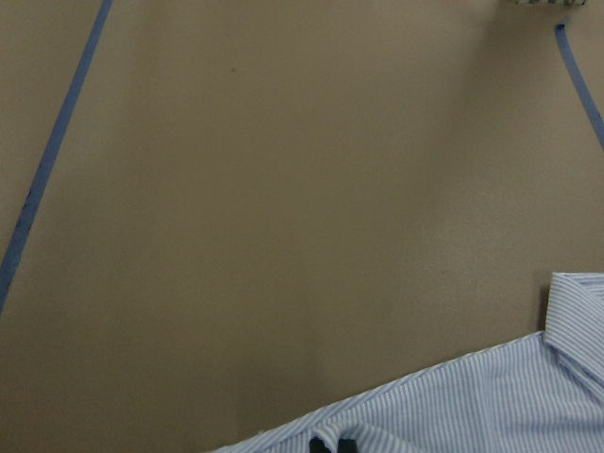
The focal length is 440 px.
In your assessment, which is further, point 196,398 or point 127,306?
point 127,306

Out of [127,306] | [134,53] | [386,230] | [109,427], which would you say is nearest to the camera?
[109,427]

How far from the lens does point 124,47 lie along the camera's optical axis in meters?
0.361

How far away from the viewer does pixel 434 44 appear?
36.9 centimetres

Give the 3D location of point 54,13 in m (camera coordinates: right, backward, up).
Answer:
(-0.218, -0.383, 0.189)

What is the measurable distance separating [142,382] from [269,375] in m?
0.066

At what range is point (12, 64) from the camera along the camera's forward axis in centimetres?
35.0

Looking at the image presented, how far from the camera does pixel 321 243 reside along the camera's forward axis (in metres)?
0.272

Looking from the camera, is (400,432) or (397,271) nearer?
(400,432)

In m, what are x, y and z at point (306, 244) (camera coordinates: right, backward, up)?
(0.002, -0.271, -0.010)

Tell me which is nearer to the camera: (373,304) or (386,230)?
(373,304)

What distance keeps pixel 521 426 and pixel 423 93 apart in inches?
9.32

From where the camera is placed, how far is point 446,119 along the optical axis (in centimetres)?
32.6

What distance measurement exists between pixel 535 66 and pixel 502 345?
24.3 cm

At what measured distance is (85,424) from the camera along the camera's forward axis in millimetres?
219

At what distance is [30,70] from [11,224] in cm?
14.6

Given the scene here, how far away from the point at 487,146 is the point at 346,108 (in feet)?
0.346

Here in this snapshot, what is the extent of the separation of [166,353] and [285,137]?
166mm

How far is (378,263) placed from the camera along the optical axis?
0.265 m

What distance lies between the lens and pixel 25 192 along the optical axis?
0.289 meters

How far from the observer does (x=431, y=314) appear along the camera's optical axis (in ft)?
0.821

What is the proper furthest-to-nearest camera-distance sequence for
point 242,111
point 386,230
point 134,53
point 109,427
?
1. point 134,53
2. point 242,111
3. point 386,230
4. point 109,427

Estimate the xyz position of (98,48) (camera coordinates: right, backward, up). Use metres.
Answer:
(-0.168, -0.361, 0.149)
